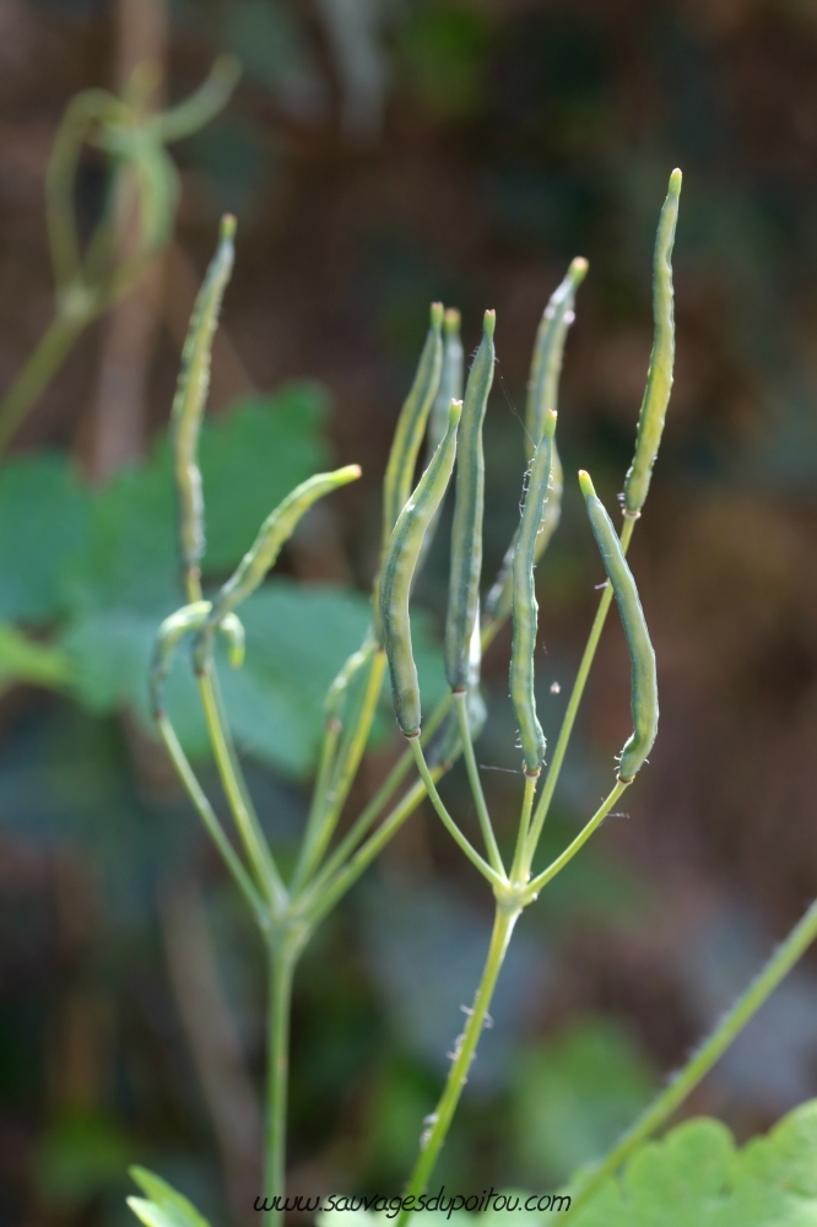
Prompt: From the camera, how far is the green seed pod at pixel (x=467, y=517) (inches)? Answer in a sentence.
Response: The range from the camera to the green seed pod at pixel (x=467, y=517) is 7.8 inches.

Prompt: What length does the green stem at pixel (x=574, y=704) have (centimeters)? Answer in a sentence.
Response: The longest visible dimension of the green stem at pixel (x=574, y=704) is 3.7 centimeters.

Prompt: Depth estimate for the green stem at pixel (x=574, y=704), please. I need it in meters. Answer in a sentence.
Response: The green stem at pixel (x=574, y=704) has a depth from the camera of 0.198 meters.

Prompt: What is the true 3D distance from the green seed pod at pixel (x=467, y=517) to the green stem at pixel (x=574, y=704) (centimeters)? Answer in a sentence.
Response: From the green seed pod at pixel (x=467, y=517) to the green stem at pixel (x=574, y=704) it is 2.2 centimeters.

